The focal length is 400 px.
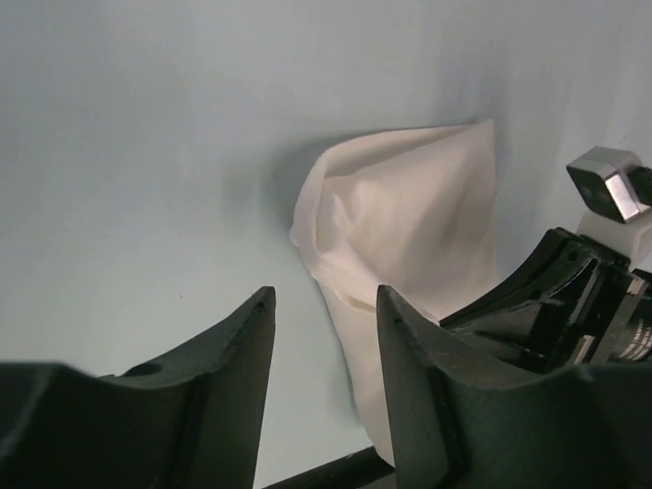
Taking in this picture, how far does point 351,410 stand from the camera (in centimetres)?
34.4

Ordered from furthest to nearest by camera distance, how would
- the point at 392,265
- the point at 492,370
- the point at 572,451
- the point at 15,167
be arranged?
1. the point at 392,265
2. the point at 15,167
3. the point at 492,370
4. the point at 572,451

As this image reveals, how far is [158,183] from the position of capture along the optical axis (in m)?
0.22

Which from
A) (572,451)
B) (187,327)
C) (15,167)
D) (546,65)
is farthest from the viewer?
(546,65)

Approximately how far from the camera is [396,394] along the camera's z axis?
0.11 metres

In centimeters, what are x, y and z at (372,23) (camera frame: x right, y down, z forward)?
(2.8, -14.6, 25.7)

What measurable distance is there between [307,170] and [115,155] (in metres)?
0.11

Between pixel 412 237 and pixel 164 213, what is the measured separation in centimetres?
18.6

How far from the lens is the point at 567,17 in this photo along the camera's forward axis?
35.1 centimetres

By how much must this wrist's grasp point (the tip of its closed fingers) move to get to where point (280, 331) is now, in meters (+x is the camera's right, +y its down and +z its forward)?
(-0.033, 0.042, 0.135)

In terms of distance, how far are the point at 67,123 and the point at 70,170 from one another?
22 millimetres

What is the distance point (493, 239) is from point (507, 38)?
0.17m

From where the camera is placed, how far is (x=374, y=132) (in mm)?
281

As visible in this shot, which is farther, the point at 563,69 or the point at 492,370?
the point at 563,69

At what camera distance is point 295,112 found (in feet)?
0.81

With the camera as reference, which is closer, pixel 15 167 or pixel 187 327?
pixel 15 167

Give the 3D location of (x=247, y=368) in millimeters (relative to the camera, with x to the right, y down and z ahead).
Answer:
(-21, 30, 100)

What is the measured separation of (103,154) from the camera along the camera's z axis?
0.659ft

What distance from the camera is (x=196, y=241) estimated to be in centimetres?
23.7

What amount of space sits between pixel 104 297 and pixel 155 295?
2.6 cm

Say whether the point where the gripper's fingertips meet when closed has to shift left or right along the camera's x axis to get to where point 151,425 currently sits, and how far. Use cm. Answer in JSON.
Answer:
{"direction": "left", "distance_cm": 2.2}

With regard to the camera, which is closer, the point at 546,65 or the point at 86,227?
the point at 86,227

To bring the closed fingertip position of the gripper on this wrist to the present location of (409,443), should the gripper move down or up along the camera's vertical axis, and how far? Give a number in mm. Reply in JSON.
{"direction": "down", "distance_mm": 30}

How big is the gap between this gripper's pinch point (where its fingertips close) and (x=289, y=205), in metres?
0.12

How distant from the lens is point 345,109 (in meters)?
0.26

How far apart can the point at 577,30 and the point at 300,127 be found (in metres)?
0.30

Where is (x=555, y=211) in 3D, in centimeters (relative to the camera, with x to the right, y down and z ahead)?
(24.2, -3.9, 42.3)
